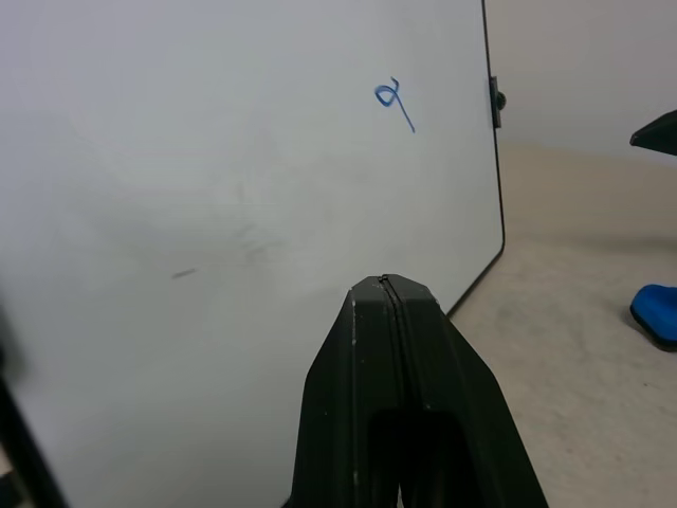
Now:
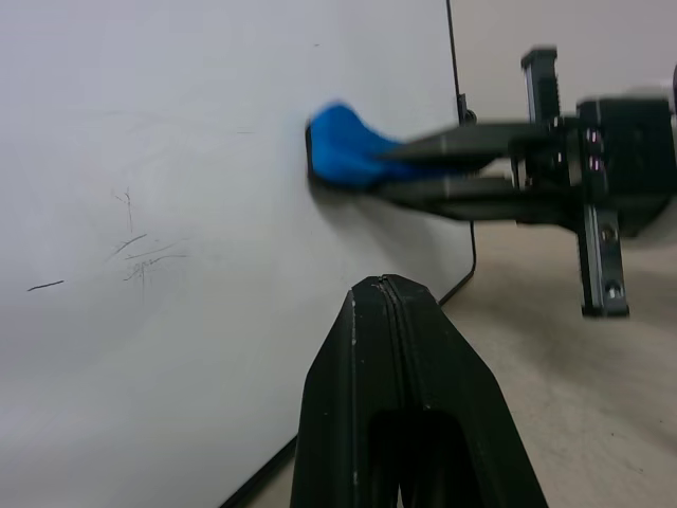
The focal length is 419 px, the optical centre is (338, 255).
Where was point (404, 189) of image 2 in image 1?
moved
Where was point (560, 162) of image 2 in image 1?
moved
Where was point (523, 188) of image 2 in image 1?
moved
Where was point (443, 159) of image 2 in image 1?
moved
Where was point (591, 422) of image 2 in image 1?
[625, 375]
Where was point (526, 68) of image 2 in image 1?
moved
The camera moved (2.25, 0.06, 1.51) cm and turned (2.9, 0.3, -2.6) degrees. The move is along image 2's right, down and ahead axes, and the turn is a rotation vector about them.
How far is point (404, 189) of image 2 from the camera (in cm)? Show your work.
In image 1: it moved, so can't triangulate
Estimated depth ≈ 16.6 cm
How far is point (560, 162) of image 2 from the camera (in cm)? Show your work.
In image 1: it moved, so can't triangulate
Estimated depth ≈ 16.6 cm
